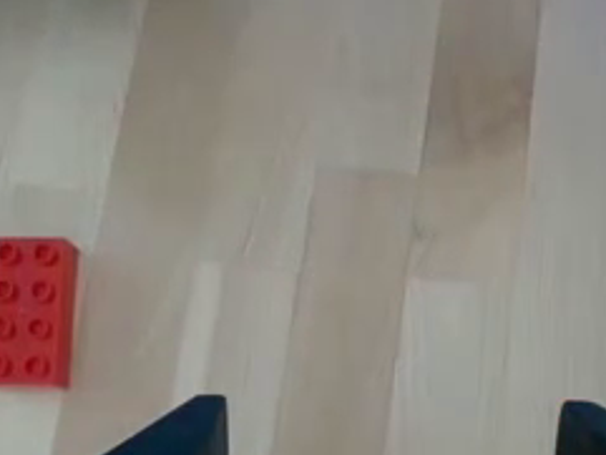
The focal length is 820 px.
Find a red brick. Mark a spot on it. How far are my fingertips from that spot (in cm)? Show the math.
Where the fingertips would meet: at (397, 437), depth ~ 11.0 cm
Red brick: at (33, 307), depth ~ 34.8 cm
Ahead = object depth - fingertip depth = 34.8 - 11.0 = 23.8 cm
Right of the fingertips ~ -13.3 cm
Down from the fingertips ~ -1.4 cm
Total distance = sqrt(ahead**2 + right**2 + down**2) = sqrt(23.8**2 + (-13.3)**2 + (-1.4)**2) = 27.3 cm
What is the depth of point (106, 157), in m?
0.383
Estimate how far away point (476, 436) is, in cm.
34.9
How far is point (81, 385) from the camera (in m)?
0.359
